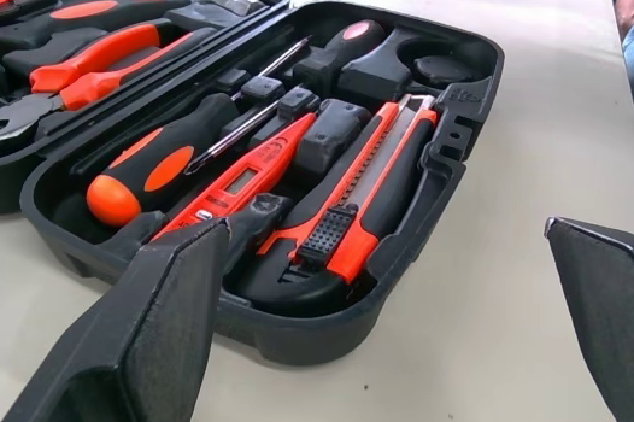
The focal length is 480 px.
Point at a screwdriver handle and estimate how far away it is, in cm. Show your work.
Location: (139, 179)
Edges: (143, 137), (179, 175)
Apparent size = sqrt((179 - 143)^2 + (175 - 137)^2) = 52 px
Physical size ≈ 2.2 cm
Depth = focal length * physical size / apparent size = 480 * 2.2 / 52 = 20.3 cm
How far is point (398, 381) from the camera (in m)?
0.157
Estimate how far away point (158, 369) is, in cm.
6.7
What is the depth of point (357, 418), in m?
0.147
